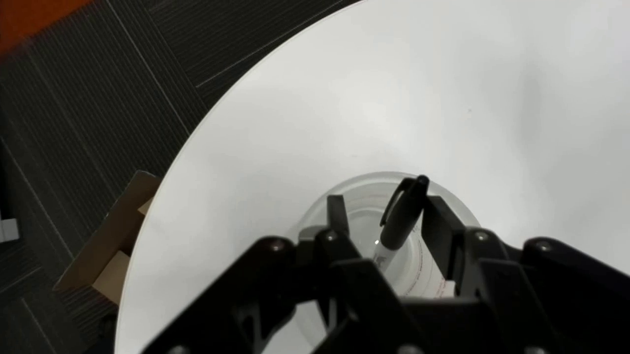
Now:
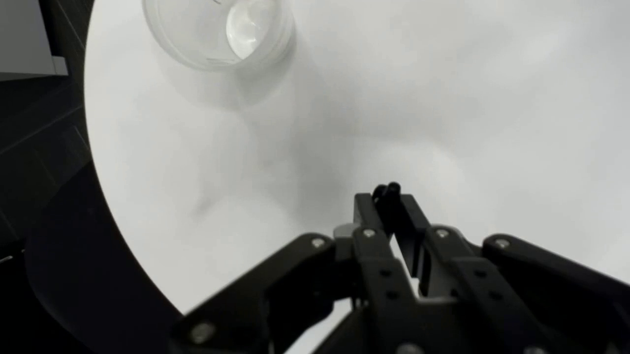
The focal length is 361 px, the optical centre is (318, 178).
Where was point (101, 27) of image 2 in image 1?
[143, 274]
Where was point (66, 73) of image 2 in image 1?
[16, 236]
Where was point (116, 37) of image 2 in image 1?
[165, 284]
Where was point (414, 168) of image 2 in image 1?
out of view
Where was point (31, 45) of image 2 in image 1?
out of view
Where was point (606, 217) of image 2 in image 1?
out of view
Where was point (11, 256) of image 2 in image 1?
out of view
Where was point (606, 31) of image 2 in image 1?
out of view
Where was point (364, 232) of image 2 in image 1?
on the gripper
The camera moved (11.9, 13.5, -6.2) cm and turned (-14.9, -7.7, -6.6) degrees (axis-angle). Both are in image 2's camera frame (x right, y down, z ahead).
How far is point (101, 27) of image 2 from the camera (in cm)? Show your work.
Match in image 1: (143, 274)
Lens distortion: small
Corrected for the turn = (143, 274) rotated by (14.9, 7.7, 6.6) degrees = (200, 159)
Shift in y = 159 - 27 = 132 px
Pixels from centre = 159 - 178 = -19 px
Depth = (focal length * move down - pixels from centre * move ahead) / shift = (361 * 13.5 - (-19) * (-6.2)) / 132 = (4873.5 - 117.8) / 132 = 4755.7 / 132 = 36.0 cm
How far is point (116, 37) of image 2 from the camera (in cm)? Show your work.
Match in image 1: (165, 284)
Lens distortion: small
Corrected for the turn = (165, 284) rotated by (14.9, 7.7, 6.6) degrees = (219, 171)
Shift in y = 171 - 37 = 134 px
Pixels from centre = 171 - 178 = -7 px
Depth = (focal length * move down - pixels from centre * move ahead) / shift = (361 * 13.5 - (-7) * (-6.2)) / 134 = (4873.5 - 43.4) / 134 = 4830.1 / 134 = 36.0 cm
